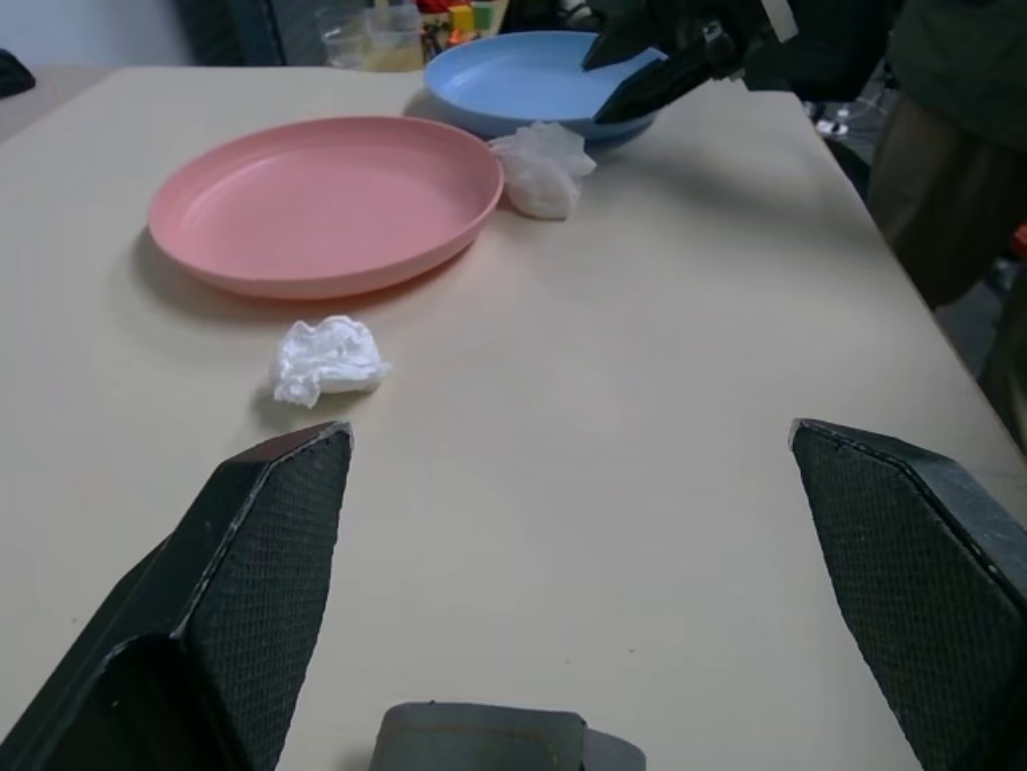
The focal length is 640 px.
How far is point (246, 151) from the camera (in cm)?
41.3
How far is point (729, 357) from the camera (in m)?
0.288
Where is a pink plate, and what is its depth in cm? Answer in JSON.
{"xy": [332, 208], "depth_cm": 38.1}
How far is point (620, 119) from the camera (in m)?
0.412
